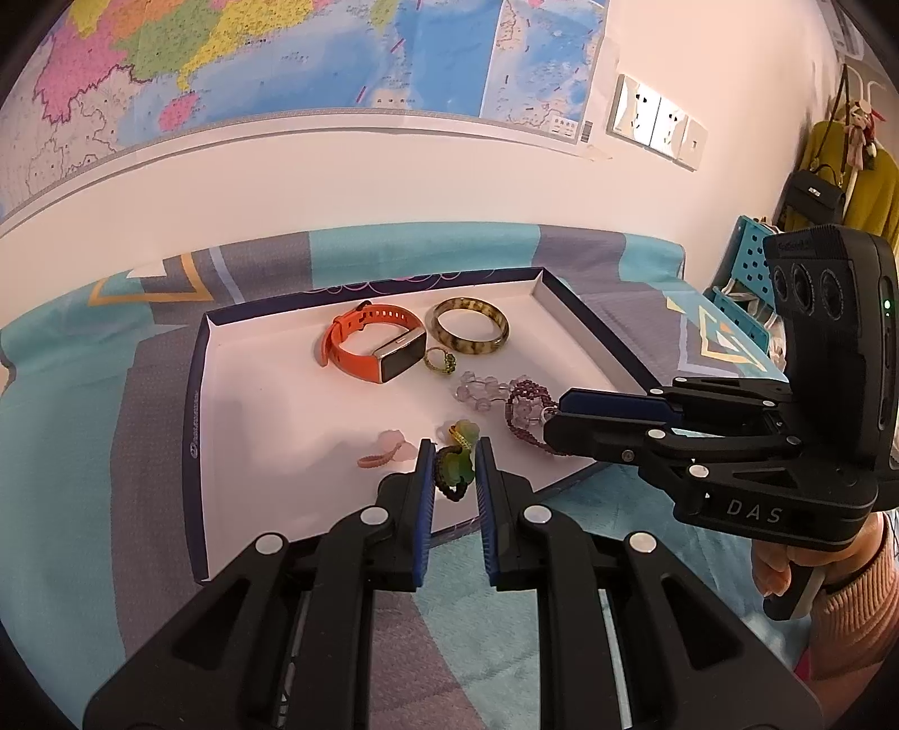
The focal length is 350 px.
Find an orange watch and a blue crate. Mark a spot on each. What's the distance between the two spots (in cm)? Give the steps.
Orange watch: at (400, 353), depth ≈ 21.6 cm
Blue crate: at (735, 313), depth ≈ 66.3 cm
Offset across the image ≈ 77.2 cm
Depth offset = 66.3 - 21.6 = 44.7 cm
Distance = sqrt(offset across the image^2 + depth offset^2) = sqrt(77.2^2 + 44.7^2) = 89.2 cm
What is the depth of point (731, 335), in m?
0.37
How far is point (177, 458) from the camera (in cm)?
15.1
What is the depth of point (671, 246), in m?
0.50
